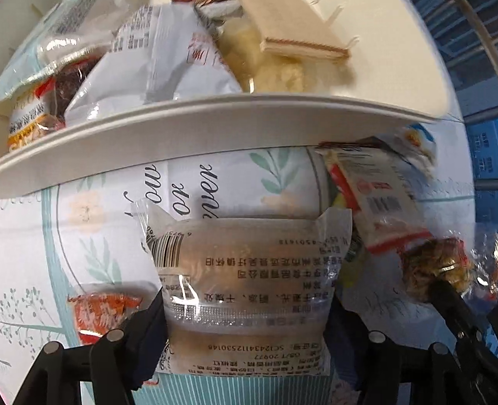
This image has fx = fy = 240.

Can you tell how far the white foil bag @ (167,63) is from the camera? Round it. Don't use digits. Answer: Nine centimetres
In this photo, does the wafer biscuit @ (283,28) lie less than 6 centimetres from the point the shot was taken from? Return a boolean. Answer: False
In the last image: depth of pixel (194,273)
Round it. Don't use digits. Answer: Nine centimetres
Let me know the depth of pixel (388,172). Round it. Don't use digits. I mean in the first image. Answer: Fourteen centimetres
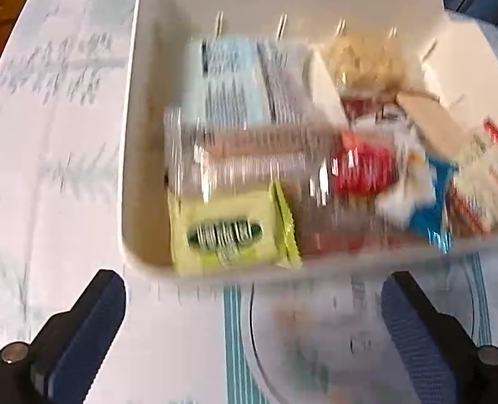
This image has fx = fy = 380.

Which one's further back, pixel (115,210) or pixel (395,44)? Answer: Pixel (395,44)
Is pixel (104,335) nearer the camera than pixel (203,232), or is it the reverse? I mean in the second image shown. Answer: Pixel (104,335)
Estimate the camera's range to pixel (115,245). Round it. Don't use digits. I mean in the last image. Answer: Twenty-six centimetres
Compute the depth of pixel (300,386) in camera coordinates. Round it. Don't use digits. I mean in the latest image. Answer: Twenty-four centimetres
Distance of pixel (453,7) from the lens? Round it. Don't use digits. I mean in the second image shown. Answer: Seventy-three centimetres
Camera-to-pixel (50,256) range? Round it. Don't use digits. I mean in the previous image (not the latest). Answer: Thirteen centimetres
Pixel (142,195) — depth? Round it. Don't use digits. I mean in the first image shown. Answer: Fourteen centimetres
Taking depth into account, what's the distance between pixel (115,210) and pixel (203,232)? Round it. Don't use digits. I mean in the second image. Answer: Eleven centimetres
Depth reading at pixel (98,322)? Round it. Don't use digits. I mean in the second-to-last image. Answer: Eleven centimetres
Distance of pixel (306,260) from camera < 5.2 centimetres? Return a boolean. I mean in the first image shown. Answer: False
